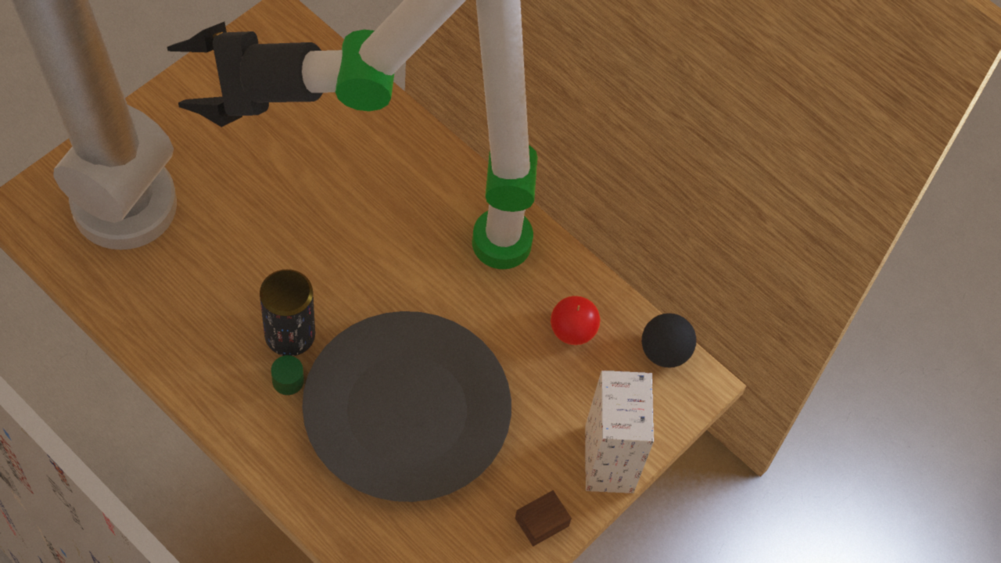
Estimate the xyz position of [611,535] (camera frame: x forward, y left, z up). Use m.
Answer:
(2.867, -0.194, -0.444)

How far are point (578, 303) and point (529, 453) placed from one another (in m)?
0.21

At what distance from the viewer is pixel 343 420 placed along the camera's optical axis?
2080mm

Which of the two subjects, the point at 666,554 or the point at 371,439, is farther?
the point at 666,554

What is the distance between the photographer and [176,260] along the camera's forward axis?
2.18m

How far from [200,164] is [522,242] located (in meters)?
0.46

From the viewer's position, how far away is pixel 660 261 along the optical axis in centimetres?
270.7

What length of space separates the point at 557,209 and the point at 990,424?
0.91 meters

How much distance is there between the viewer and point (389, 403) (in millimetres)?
2097

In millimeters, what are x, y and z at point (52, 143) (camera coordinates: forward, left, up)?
(3170, 867, 267)

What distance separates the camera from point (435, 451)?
2070 mm

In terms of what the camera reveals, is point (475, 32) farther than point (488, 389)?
Yes

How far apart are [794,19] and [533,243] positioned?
460 millimetres

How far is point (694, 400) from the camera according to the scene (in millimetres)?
2135

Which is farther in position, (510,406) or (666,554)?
(666,554)

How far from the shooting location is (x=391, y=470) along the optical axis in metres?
2.05

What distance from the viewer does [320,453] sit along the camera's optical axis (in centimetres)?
204.0

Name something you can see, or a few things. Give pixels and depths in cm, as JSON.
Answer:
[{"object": "box", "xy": [618, 432], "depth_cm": 192.5}, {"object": "can", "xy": [288, 312], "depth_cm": 201.9}]
